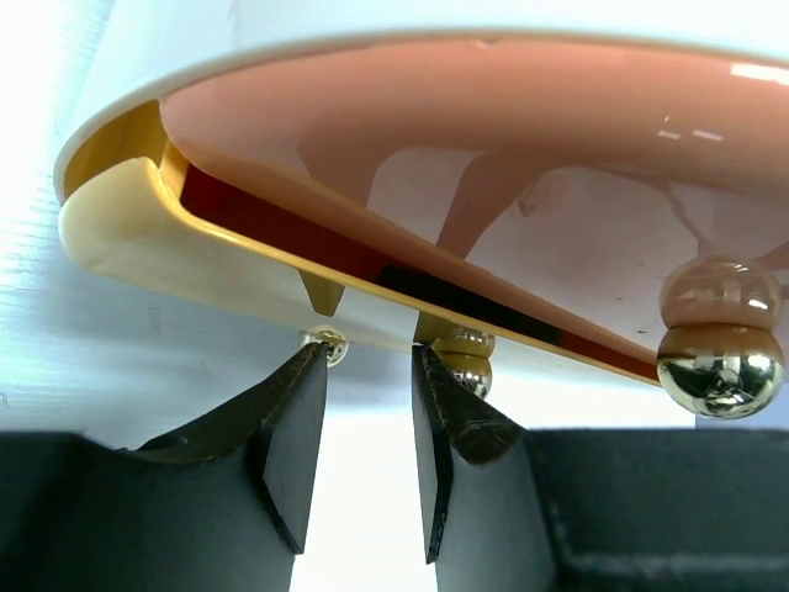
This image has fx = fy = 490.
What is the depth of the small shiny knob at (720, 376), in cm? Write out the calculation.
True size ≈ 1.9 cm
Endpoints: (720, 324), (720, 418)
Size in the image = 418 - 324 = 94 px
Depth = focal length * true size / size in the image = 490 * 1.9 / 94 = 9.9 cm
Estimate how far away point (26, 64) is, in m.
0.198
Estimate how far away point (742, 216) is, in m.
0.068
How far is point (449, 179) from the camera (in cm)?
7.1
